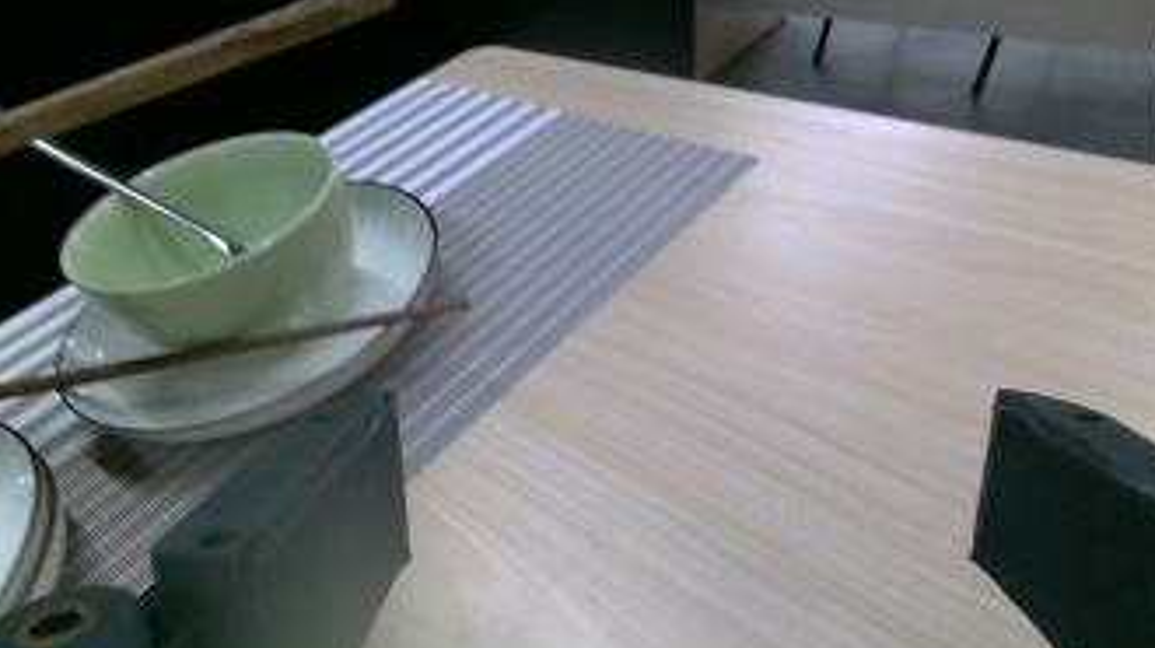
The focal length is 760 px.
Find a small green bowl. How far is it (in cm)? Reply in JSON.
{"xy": [257, 183], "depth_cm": 37.6}
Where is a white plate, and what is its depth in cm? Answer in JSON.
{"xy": [257, 376], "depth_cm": 33.6}
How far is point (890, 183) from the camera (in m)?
0.388
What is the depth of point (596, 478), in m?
0.285
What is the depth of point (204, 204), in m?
0.375
